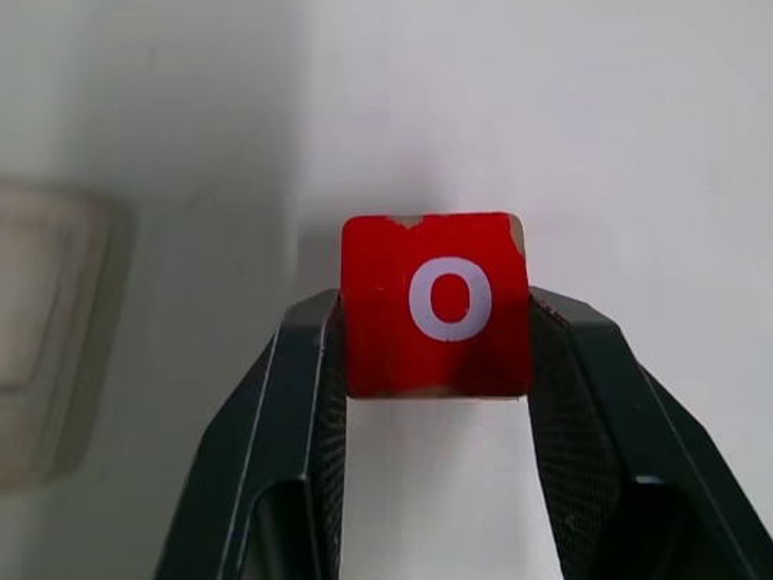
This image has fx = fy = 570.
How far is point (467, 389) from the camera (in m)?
0.093
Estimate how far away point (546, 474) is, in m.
0.084
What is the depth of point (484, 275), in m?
0.095
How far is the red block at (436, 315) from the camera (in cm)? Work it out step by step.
Actual size ~ 3.0 cm
Endpoints: (434, 215), (438, 394)
Size in pixels = sqrt((438 - 434)**2 + (394 - 215)**2) = 179 px
Distance from the camera = focal length * actual size / size in pixels = 570 * 3.0 / 179 = 9.6 cm
